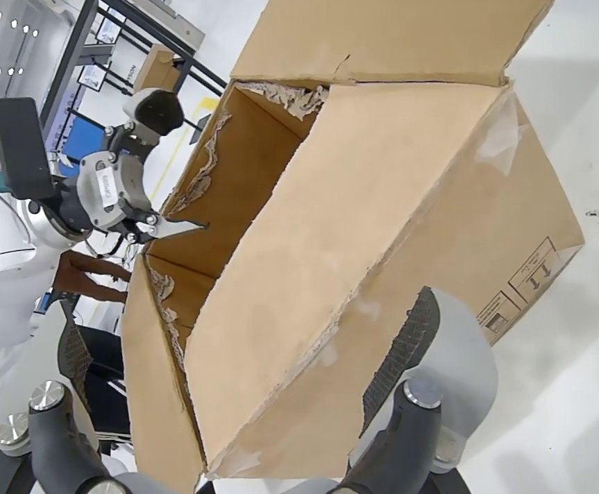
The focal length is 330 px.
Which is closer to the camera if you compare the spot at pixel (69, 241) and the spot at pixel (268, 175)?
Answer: spot at pixel (69, 241)
